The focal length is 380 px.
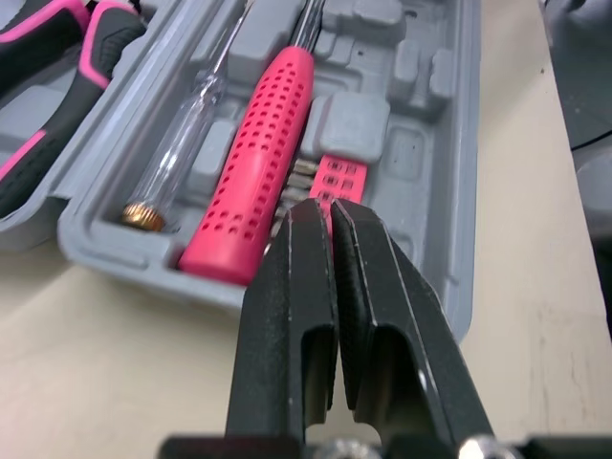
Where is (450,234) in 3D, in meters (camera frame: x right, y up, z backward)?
(0.044, -0.002, -0.114)

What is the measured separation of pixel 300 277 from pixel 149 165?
0.290 feet

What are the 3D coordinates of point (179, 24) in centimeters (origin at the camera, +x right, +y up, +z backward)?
(-5.0, 8.0, -14.5)

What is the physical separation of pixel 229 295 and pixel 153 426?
0.044 meters

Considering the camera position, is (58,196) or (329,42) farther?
(329,42)

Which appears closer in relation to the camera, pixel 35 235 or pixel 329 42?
pixel 35 235

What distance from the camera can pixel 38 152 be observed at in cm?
11.6

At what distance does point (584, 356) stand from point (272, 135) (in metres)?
0.126

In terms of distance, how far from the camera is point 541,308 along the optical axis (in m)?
0.129

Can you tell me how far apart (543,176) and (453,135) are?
0.189ft

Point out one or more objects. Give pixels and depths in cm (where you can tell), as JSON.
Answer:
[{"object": "clear-handled screwdriver", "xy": [182, 142]}, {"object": "pink bit strip", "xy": [340, 179], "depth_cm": 12.2}]

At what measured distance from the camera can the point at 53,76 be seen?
14.6 cm

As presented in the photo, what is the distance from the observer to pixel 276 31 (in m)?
0.152

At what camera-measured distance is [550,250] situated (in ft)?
0.466

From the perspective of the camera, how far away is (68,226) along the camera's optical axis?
103 millimetres

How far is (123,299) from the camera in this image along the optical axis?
12.0 centimetres

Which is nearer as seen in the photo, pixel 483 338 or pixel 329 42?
pixel 483 338

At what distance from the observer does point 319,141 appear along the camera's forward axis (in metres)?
0.125
